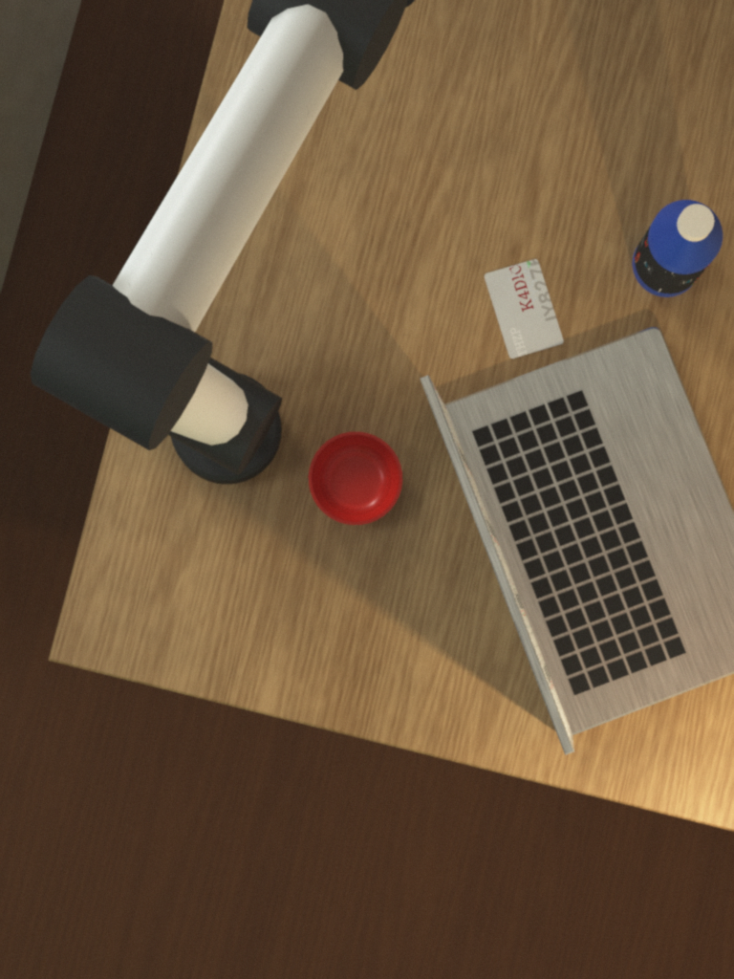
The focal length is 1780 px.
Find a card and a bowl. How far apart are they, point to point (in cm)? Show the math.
Card: at (524, 309), depth ≈ 169.5 cm
Bowl: at (355, 478), depth ≈ 167.3 cm
Difference in the image plane ≈ 22.8 cm
Depth difference = 169.5 - 167.3 = 2.2 cm
Straight-line distance = √(difference in the image plane² + depth difference²) = √(22.8² + 2.2²) = 22.9 cm
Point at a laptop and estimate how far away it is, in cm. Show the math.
Pixel: (601, 527)
Opposite edges: (546, 366), (673, 695)
Size in pixels = √((673 - 546)² + (695 - 366)²) = 353 px
Real size ≈ 32.8 cm
Depth = focal length × real size / size in pixels = 1780 × 32.8 / 353 = 165.4 cm
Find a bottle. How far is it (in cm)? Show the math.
Pixel: (677, 248)
Opposite edges: (648, 229), (705, 267)
Size in pixels = √((705 - 648)² + (267 - 229)²) = 69 px
Real size ≈ 6.1 cm
Depth = focal length × real size / size in pixels = 1780 × 6.1 / 69 = 157.4 cm
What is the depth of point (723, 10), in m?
1.731
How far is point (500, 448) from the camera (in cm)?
166.9
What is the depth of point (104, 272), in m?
2.342
